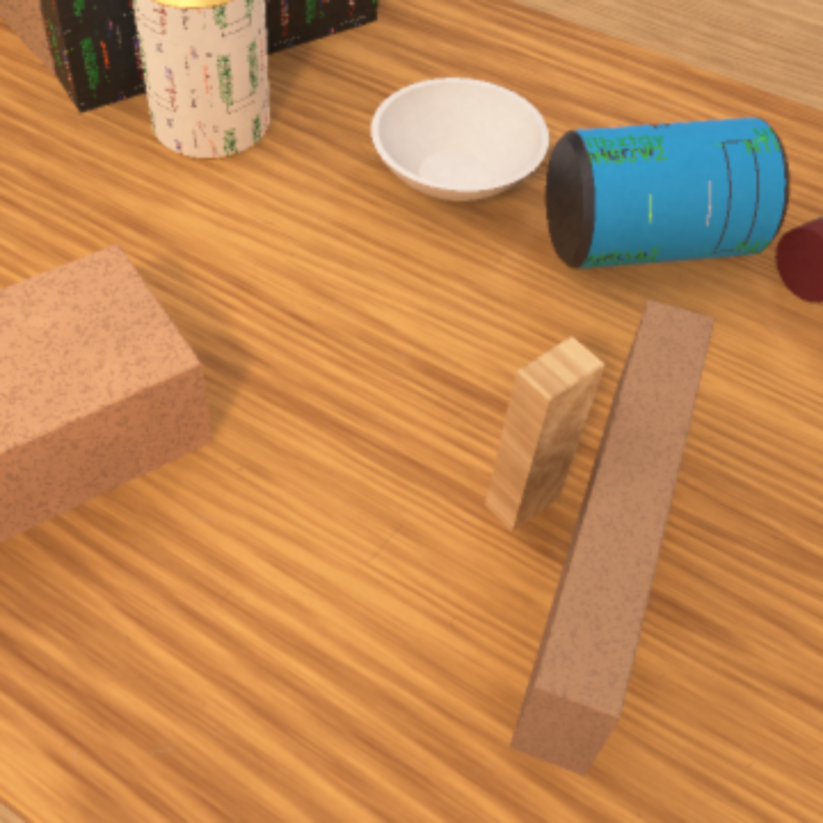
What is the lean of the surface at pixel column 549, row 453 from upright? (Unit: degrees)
~0°
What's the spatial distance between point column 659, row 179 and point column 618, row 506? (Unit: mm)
~202mm
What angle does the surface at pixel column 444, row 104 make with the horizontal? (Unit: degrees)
~52°
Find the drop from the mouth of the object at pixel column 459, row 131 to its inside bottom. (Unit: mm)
~31mm
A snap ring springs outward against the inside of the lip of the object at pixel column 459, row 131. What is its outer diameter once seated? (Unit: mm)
~95mm
